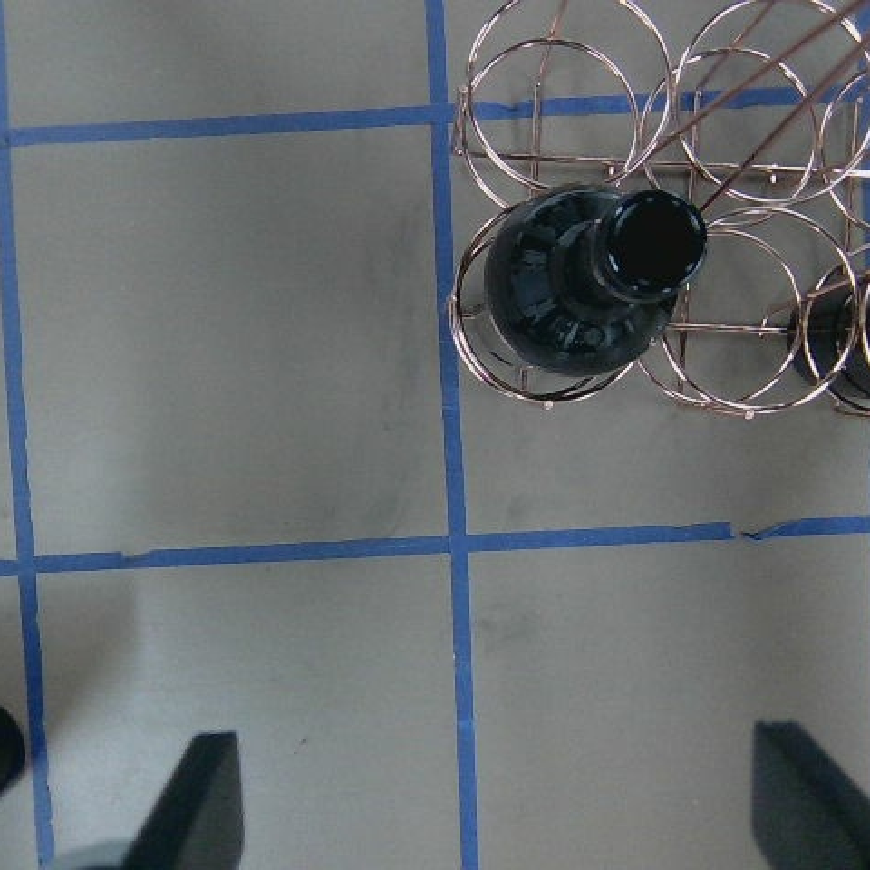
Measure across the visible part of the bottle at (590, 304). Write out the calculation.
Actual span ≈ 6.9 cm
Endpoints: (584, 376), (602, 185)
Span in pixels = √((602 - 584)² + (376 - 185)²) = 192 px
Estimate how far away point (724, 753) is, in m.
0.48
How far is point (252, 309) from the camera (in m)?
0.46
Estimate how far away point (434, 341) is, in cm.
46.4
